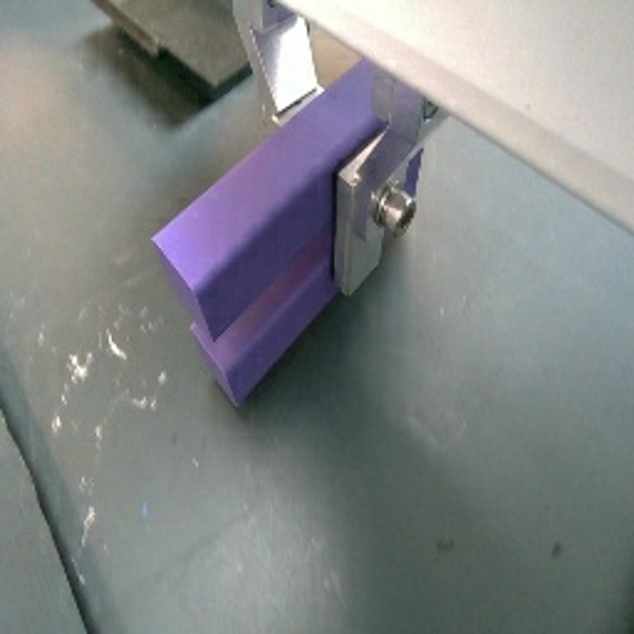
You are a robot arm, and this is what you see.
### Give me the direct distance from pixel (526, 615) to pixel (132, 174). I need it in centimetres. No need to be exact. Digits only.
22

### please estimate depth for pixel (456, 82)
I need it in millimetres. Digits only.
68

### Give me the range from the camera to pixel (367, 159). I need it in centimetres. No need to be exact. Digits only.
12

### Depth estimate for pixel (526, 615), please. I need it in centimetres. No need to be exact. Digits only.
11

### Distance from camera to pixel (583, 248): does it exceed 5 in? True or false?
True

